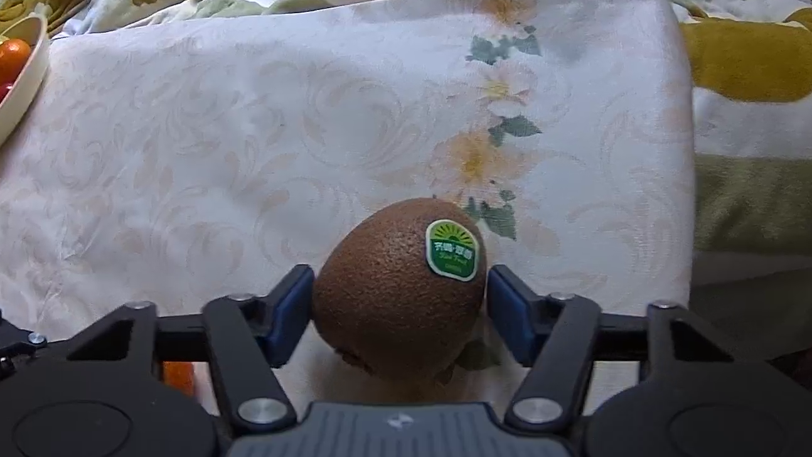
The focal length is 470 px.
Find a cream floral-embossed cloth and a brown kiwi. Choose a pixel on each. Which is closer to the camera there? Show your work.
Cream floral-embossed cloth: pixel (184, 162), depth: about 22.3 cm
Brown kiwi: pixel (400, 321), depth: about 11.1 cm
Comparison: 11.1 < 22.3
Answer: brown kiwi
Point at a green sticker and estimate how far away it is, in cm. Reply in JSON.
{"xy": [453, 250], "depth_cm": 12.1}
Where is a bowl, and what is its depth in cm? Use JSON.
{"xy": [31, 29], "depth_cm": 34.3}
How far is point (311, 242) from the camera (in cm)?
18.3
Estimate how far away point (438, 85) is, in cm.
21.2
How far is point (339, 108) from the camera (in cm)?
22.0
